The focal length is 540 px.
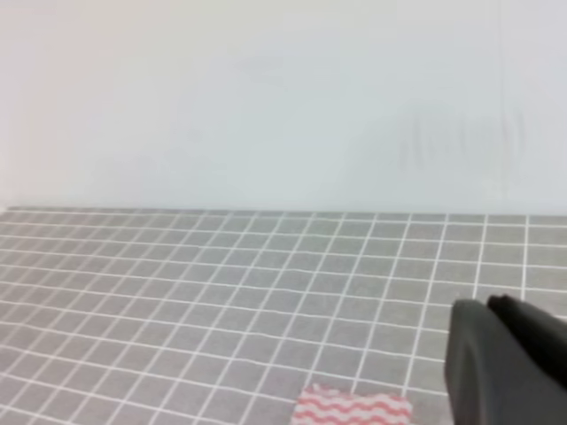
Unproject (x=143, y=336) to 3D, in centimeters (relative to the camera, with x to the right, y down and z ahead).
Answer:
(-14.7, 12.3, 60.9)

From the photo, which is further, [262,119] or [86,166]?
[86,166]

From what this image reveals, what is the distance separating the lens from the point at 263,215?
759 mm

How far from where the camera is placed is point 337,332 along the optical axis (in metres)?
0.56

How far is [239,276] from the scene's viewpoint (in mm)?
662

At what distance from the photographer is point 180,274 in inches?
27.06

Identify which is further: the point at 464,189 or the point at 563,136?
the point at 464,189

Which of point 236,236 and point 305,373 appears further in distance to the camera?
point 236,236

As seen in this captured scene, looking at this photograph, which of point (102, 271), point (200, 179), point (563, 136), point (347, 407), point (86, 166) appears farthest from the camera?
point (86, 166)

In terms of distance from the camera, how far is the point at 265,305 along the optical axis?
611 mm

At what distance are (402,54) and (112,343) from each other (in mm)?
450

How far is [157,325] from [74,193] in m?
0.38

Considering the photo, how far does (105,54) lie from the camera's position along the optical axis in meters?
0.72

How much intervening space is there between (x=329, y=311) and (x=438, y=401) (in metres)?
0.15

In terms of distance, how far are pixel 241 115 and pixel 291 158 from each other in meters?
0.09

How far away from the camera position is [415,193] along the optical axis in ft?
2.25

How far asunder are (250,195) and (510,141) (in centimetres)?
34.7

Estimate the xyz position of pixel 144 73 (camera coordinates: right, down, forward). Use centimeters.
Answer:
(-17.0, -20.4, 71.2)

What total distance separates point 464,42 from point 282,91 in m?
0.21

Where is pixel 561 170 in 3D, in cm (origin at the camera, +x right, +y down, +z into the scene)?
(31.9, -6.4, 60.4)

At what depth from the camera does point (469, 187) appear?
655mm

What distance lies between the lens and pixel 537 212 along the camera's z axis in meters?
0.65

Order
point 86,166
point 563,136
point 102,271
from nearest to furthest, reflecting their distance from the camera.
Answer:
1. point 563,136
2. point 102,271
3. point 86,166
